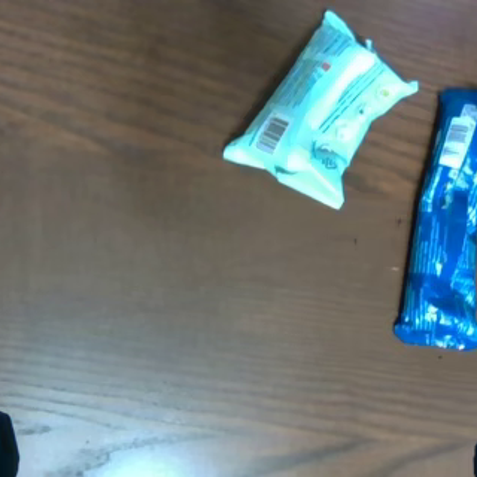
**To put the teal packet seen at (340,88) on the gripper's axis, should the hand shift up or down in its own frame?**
It's up in the gripper's frame.

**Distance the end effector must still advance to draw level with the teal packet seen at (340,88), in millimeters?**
Roughly 266 millimeters.

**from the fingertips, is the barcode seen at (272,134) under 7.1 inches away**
no

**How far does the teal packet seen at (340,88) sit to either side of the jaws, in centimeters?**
Should be 6.3 centimeters right.

